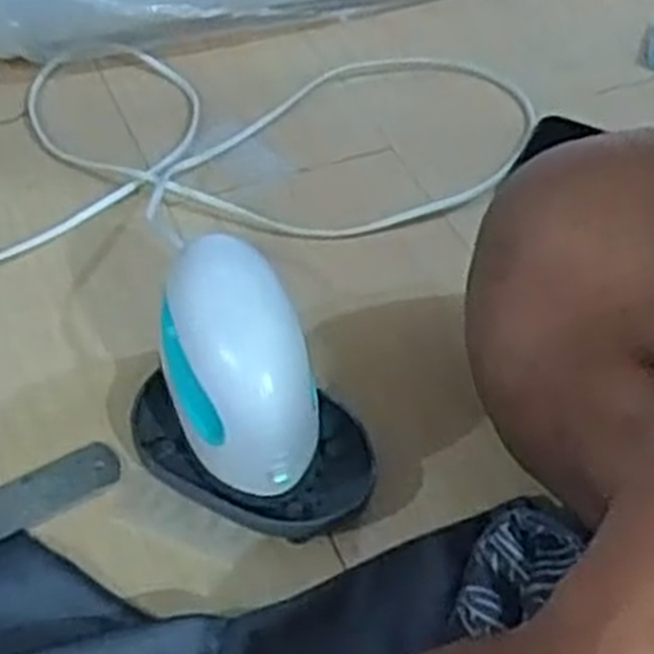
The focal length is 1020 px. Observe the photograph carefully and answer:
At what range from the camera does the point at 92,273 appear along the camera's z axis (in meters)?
0.56

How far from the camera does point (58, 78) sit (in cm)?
66.7

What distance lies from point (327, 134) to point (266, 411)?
28.7cm

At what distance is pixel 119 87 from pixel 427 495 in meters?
0.36

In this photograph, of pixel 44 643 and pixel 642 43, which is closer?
pixel 44 643

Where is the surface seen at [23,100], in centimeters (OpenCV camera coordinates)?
(-20.1, -14.9, 65.9)

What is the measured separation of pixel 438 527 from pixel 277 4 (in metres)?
0.40

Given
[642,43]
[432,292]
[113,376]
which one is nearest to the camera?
[113,376]

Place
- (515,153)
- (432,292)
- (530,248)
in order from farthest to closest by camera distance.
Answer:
1. (515,153)
2. (432,292)
3. (530,248)

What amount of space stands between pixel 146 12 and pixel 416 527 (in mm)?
390

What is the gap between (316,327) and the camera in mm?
552

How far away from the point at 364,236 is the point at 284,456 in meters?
0.21

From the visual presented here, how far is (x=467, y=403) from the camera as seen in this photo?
0.55 metres

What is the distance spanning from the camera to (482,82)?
0.70 meters

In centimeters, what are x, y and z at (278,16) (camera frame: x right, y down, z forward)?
(-3.4, -22.3, 71.6)

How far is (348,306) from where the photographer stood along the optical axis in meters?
0.56

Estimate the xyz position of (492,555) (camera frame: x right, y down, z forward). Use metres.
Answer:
(0.071, 0.098, 0.456)

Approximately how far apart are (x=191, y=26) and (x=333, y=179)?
16.0 centimetres

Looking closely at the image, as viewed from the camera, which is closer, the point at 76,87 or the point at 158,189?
the point at 158,189

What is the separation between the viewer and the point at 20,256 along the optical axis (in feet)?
1.85

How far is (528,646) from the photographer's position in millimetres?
332

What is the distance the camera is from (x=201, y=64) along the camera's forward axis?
713 millimetres

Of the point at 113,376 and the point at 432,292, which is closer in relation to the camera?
the point at 113,376
